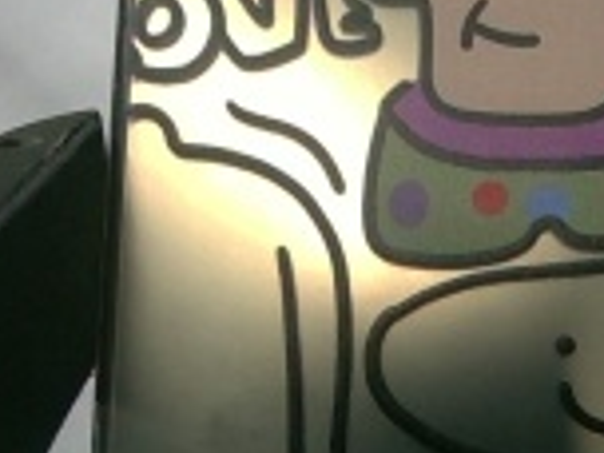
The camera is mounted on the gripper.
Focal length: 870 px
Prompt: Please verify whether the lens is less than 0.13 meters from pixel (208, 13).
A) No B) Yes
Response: B

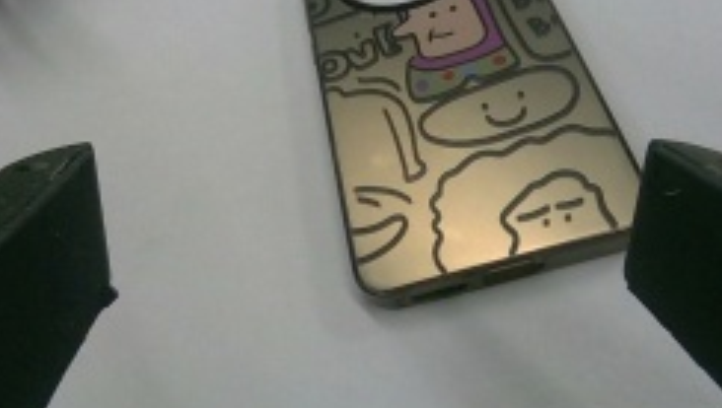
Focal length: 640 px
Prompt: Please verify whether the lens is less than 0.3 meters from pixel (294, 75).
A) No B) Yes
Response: B

